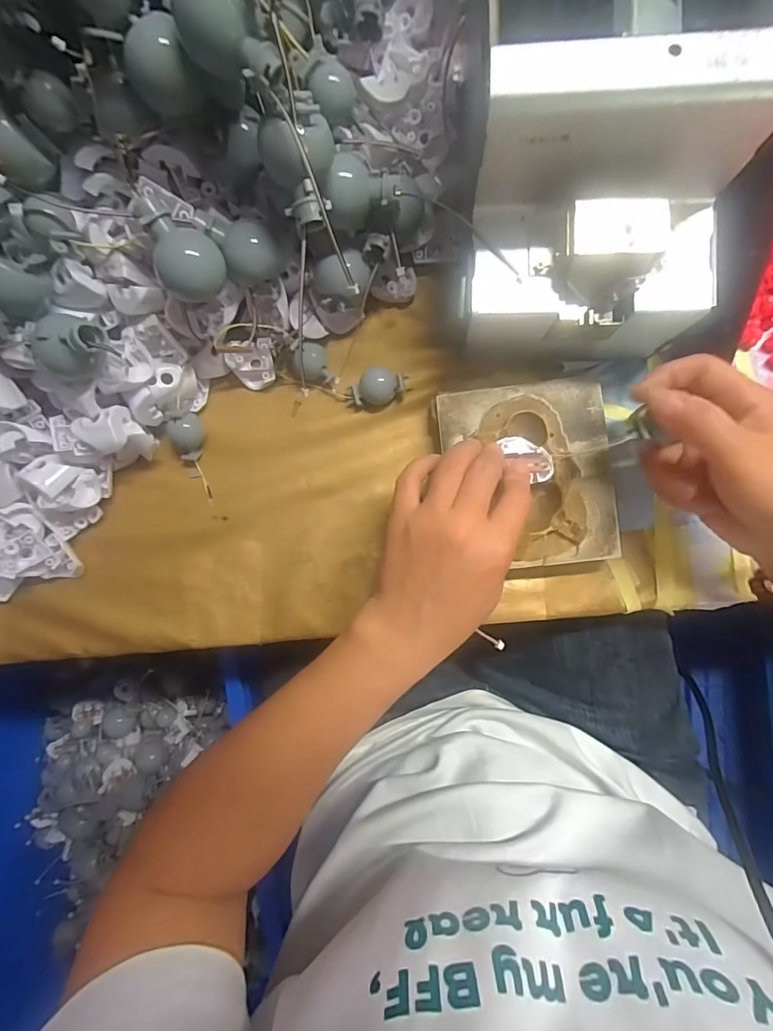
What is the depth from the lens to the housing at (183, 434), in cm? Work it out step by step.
Edge pixels: (187, 412), (187, 461)
Real size parallel to the image plane ≈ 3.4 cm
Apparent size = 461 − 412 = 49 px
Focal length ≈ 470 px
Distance from the camera = focal length × real size / apparent size = 470 × 3.4 / 49 = 32.6 cm
